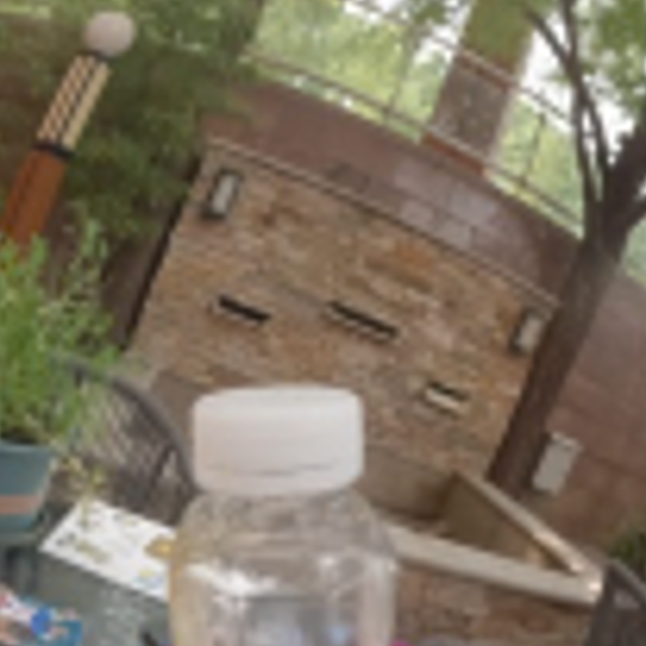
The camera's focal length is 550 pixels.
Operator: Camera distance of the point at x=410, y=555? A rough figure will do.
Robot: I'd estimate 169 cm.
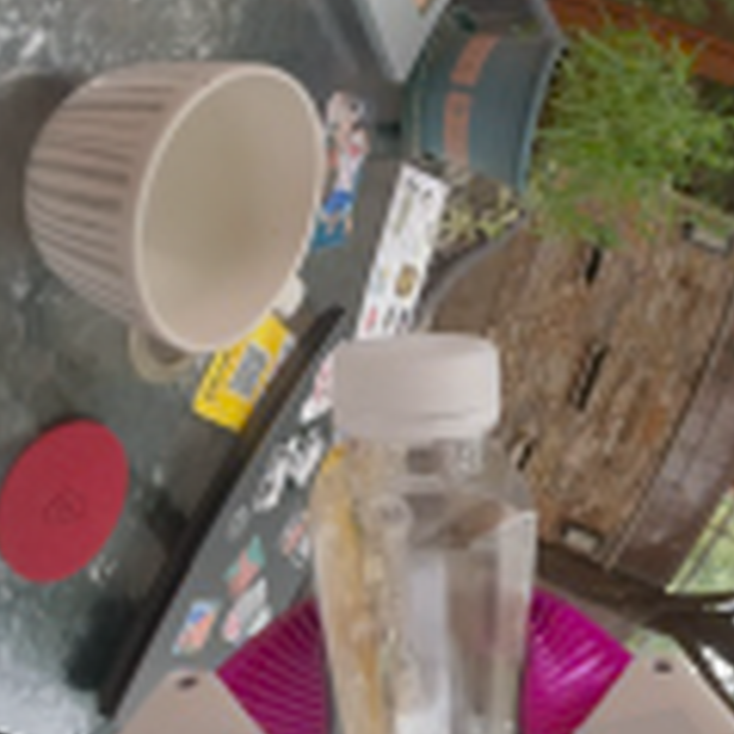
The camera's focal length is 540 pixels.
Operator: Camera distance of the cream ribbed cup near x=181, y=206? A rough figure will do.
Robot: I'd estimate 19 cm.
